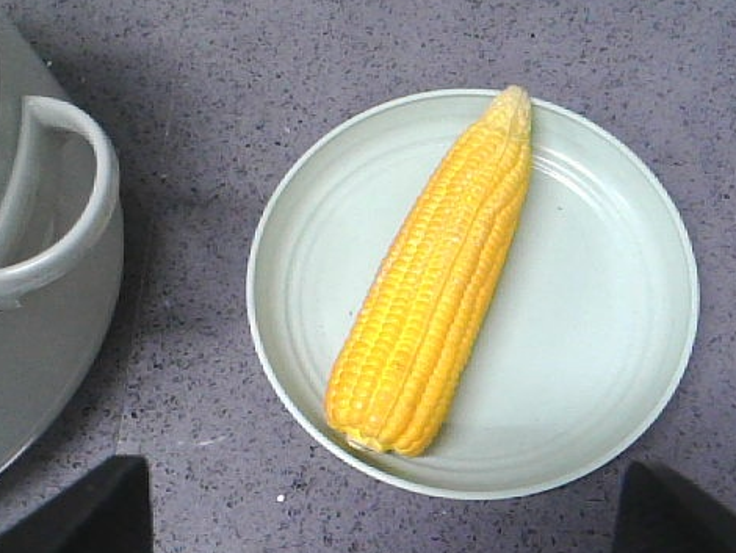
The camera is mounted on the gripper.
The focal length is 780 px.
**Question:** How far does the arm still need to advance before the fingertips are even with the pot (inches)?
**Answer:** 5.4

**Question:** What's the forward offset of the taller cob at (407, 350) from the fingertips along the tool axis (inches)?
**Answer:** 7.1

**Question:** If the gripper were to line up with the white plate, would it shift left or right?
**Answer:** right

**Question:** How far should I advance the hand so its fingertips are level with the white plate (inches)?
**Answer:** 8.6

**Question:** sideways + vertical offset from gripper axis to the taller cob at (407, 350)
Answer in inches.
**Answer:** right 0.3 and down 1.9

